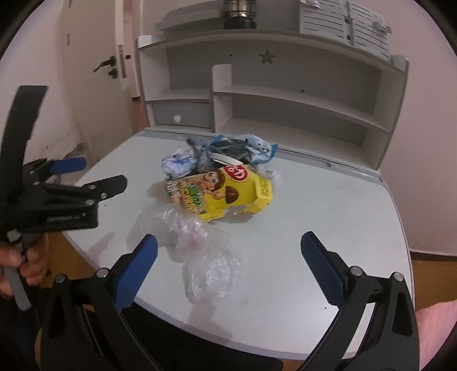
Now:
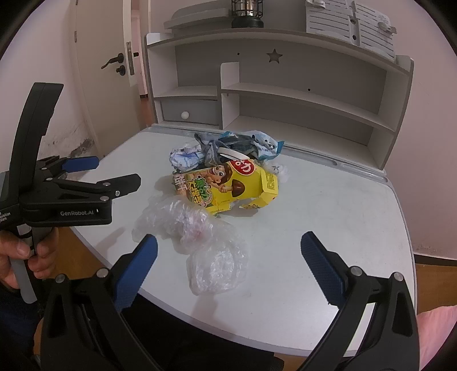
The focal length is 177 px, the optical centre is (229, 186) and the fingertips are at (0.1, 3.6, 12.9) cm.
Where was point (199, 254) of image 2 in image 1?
[195, 262]
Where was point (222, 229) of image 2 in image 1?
[217, 237]
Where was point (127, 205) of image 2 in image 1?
[120, 212]
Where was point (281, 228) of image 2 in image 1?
[277, 233]
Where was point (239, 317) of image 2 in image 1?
[236, 324]
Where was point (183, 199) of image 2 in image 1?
[177, 208]
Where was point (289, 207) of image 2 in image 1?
[284, 211]
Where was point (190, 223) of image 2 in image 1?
[184, 231]
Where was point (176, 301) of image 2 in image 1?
[173, 309]
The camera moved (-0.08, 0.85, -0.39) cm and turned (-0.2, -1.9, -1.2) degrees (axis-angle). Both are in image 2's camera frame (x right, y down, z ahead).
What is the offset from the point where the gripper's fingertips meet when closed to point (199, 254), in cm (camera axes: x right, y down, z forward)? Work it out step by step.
In image 1: (195, 262)
Lens distortion: small
Corrected for the turn = (195, 262) rotated by (0.2, 1.9, 1.2) degrees = (200, 260)
Disparity in y = 260 - 254 = 6 px, too small to triangulate
Depth by eye ~ 22.0 cm
Right of the camera ~ -3.9 cm
Down from the camera ~ 9.0 cm
Offset = (right, down, depth) - fingertips = (-3.9, 9.0, 22.0) - (0.1, 3.6, 12.9) = (-4.0, 5.4, 9.1) cm
Between the fingers? no
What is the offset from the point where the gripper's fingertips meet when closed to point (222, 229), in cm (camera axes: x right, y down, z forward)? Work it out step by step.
In image 1: (217, 237)
Lens distortion: small
Corrected for the turn = (217, 237) rotated by (0.2, 1.9, 1.2) degrees = (222, 236)
Disparity in y = 236 - 229 = 7 px, too small to triangulate
Depth by eye ~ 24.1 cm
Right of the camera ~ -0.9 cm
Down from the camera ~ 6.0 cm
Offset = (right, down, depth) - fingertips = (-0.9, 6.0, 24.1) - (0.1, 3.6, 12.9) = (-1.0, 2.4, 11.2) cm
Between the fingers? no
